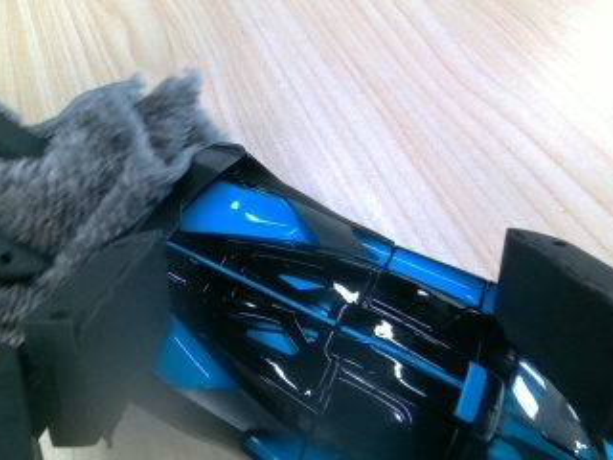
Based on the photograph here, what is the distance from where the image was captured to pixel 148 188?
10.7cm

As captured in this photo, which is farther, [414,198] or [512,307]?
[414,198]

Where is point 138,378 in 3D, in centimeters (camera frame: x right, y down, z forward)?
(-3.0, 2.6, 7.3)

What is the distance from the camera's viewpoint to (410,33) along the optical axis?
0.188 m

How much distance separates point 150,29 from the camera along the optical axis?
19.2 centimetres

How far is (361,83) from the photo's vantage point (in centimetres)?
17.3

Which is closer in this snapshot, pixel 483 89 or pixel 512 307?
pixel 512 307

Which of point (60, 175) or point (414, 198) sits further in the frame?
point (414, 198)

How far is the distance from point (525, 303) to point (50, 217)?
110mm

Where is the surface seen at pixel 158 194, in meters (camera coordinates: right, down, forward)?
(-0.039, -0.009, 0.109)

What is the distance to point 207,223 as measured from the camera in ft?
0.360

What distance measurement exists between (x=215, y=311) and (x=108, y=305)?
3.6cm

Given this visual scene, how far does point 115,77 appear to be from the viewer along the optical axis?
6.95 inches

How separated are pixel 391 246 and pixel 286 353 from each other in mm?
40

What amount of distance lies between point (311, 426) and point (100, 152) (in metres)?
0.085

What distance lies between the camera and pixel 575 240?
138 mm

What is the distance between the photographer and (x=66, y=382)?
58mm

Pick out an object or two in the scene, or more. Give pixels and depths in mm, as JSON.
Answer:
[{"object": "toy car", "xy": [322, 317], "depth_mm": 91}, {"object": "grey cloth", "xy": [54, 183], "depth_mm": 102}]
